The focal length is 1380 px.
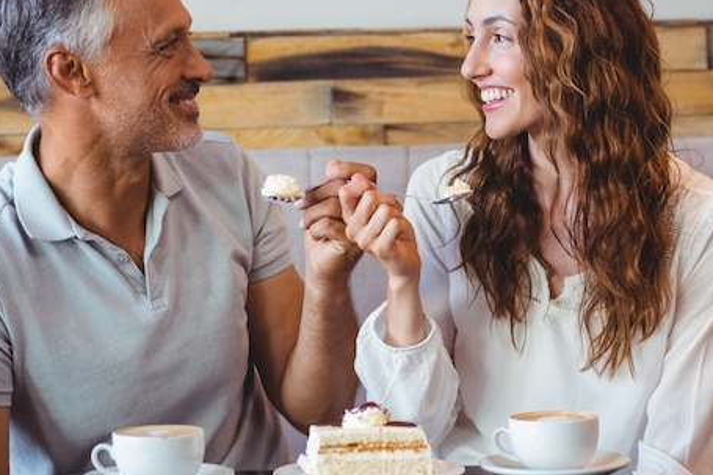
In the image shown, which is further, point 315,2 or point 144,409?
point 315,2

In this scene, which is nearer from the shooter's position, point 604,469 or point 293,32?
point 604,469

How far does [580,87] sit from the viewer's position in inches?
69.1

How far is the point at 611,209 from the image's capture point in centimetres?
175

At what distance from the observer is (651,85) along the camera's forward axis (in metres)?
1.82

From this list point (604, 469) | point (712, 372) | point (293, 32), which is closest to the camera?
point (604, 469)

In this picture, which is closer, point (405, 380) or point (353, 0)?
point (405, 380)

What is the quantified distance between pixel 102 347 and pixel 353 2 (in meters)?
1.07

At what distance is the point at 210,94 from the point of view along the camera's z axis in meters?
2.48

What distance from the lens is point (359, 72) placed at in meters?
2.49

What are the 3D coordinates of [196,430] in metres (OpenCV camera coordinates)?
(-0.16, 0.19, 1.34)

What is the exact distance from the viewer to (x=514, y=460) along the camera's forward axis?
1373mm

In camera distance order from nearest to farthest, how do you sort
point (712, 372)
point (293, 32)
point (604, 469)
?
point (604, 469) → point (712, 372) → point (293, 32)

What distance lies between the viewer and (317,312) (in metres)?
1.72

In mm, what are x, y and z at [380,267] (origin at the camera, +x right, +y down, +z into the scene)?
(39, 49, 2274)

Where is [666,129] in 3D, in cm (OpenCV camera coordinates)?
(41, -14, 184)

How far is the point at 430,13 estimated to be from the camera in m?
2.51

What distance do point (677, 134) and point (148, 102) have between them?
3.73 feet

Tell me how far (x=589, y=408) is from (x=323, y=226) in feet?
1.40

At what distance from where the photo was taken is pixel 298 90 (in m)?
2.48

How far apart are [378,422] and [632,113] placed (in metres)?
0.67

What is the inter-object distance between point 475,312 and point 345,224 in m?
0.28

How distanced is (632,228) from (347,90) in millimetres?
877
